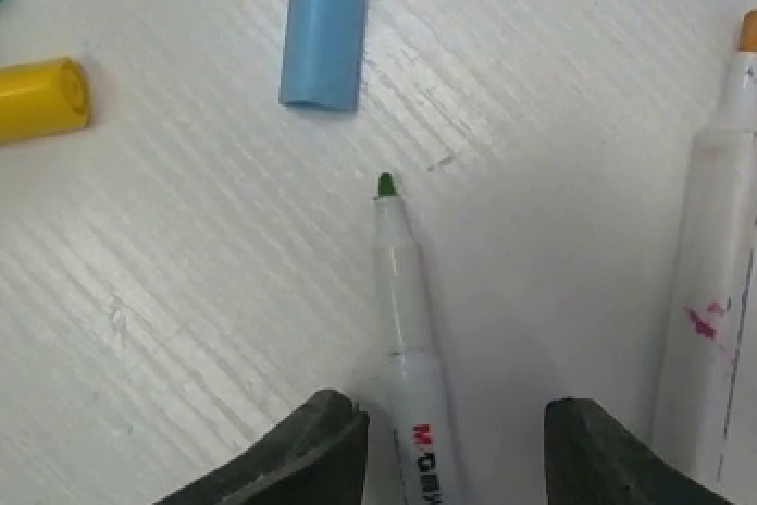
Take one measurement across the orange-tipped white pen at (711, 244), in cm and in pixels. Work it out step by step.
Physical size ≈ 1.3 cm
Endpoints: (679, 240), (754, 251)
Size in pixels = √((754 - 679)² + (251 - 240)²) = 76 px
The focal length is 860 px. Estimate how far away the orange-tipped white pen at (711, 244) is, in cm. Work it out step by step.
Distance = focal length × physical size / size in pixels = 860 × 1.3 / 76 = 14.7 cm
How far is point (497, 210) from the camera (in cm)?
15.3
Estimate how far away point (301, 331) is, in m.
0.156
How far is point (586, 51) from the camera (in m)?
0.150
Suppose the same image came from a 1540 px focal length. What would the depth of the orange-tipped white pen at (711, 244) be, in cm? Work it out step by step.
Distance = focal length × physical size / size in pixels = 1540 × 1.3 / 76 = 26.3 cm
